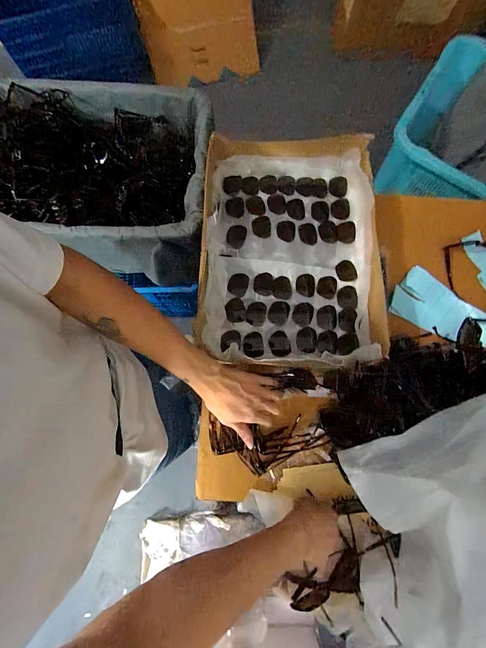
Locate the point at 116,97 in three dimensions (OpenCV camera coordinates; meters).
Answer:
(-0.358, -0.643, 0.826)

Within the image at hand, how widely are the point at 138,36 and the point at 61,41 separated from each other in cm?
35.4

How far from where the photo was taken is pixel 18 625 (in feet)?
0.560

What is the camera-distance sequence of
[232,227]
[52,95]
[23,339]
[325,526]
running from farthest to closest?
[52,95] → [232,227] → [325,526] → [23,339]

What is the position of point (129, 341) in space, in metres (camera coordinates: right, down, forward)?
(-0.153, 0.023, 0.392)

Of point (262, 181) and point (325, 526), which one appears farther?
point (262, 181)

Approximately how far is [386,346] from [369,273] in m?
0.172

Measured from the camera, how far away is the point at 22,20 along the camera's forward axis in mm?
1306

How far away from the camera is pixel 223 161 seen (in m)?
0.589

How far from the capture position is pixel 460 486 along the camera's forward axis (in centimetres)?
36.6

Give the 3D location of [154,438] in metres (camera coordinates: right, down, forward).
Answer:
(-0.141, 0.183, 0.462)

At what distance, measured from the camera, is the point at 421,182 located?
32.67 inches

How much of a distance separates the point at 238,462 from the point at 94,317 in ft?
1.258

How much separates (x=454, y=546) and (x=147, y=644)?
37.5 centimetres

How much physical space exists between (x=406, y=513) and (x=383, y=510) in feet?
0.087

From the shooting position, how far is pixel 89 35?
136.6cm

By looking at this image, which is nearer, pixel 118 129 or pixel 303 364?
pixel 303 364

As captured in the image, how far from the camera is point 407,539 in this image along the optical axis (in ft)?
1.369

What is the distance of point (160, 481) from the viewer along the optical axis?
1032mm

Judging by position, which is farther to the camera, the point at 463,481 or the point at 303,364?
the point at 303,364

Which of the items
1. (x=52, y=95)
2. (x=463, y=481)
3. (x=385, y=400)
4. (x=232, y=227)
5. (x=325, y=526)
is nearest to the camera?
(x=463, y=481)

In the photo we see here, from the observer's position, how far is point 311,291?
1.960 ft

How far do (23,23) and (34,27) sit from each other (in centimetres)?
4.6
